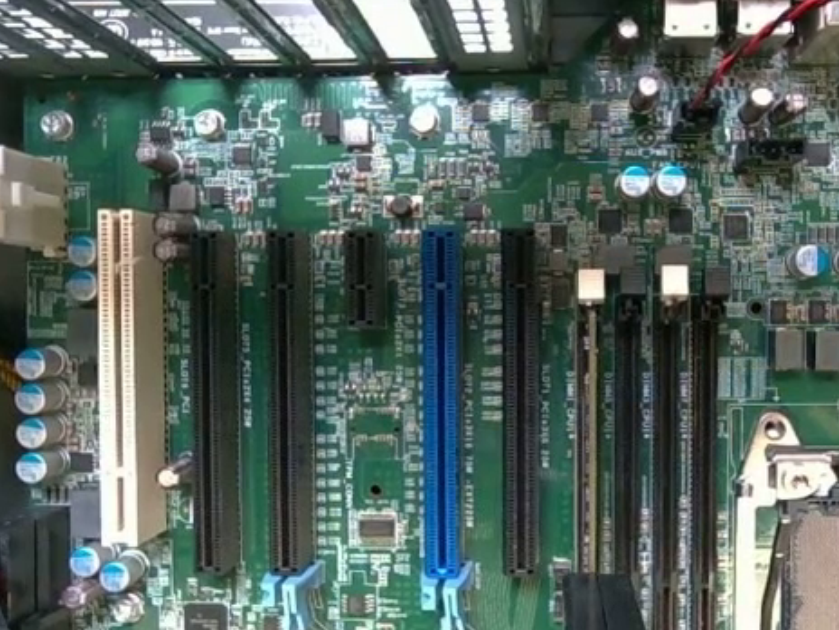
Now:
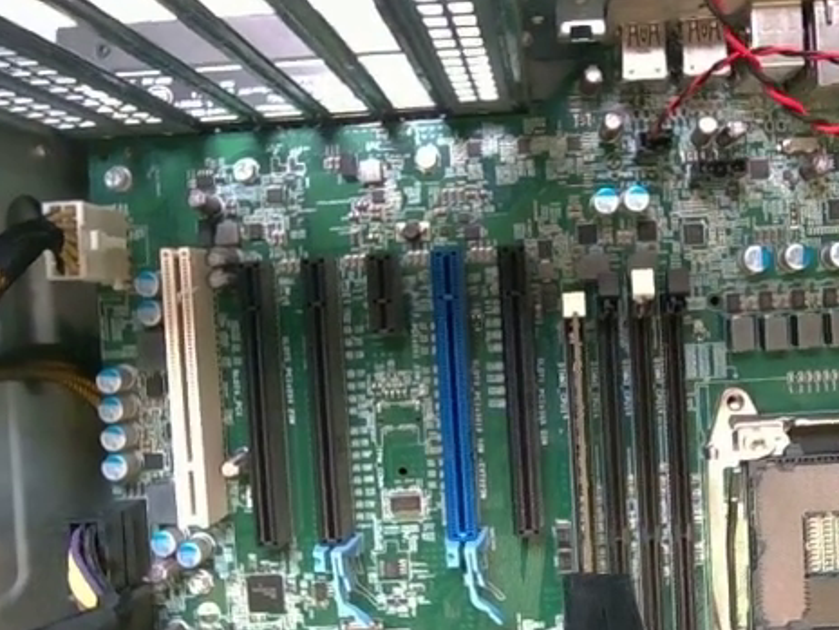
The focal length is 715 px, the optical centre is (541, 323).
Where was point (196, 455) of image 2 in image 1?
[127, 458]
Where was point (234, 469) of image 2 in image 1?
[173, 478]
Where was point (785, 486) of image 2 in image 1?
[829, 533]
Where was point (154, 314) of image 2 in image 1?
[89, 287]
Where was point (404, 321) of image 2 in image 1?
[387, 312]
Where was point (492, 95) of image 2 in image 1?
[506, 45]
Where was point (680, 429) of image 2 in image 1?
[708, 459]
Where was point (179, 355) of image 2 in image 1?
[114, 338]
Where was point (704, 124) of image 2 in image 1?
[757, 95]
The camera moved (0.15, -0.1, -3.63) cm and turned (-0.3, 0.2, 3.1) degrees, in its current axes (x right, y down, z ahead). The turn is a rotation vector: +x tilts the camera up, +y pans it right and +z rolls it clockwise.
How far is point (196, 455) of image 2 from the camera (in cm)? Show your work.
In image 1: (127, 458)
Lens distortion: small
With the camera's turn undone = (127, 458) rotated by (0.3, -0.2, -3.1) degrees = (132, 477)
Disparity in x = 132 - 196 = -64 px
Pixels from centre = 132 - 541 = -409 px
Depth = (focal length * move right - pixels from centre * move ahead) / disparity = (715 * 0.15 - (-409) * (-3.63)) / (-64) = (107.25 - 1484.67) / (-64) = -1377.42 / (-64) = 21.5 cm
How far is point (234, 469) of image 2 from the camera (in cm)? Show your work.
In image 1: (173, 478)
Lens distortion: small
With the camera's turn undone = (173, 478) rotated by (0.3, -0.2, -3.1) degrees = (179, 494)
Disparity in x = 179 - 234 = -55 px
Pixels from centre = 179 - 541 = -362 px
Depth = (focal length * move right - pixels from centre * move ahead) / disparity = (715 * 0.15 - (-362) * (-3.63)) / (-55) = (107.25 - 1314.06) / (-55) = -1206.81 / (-55) = 21.9 cm
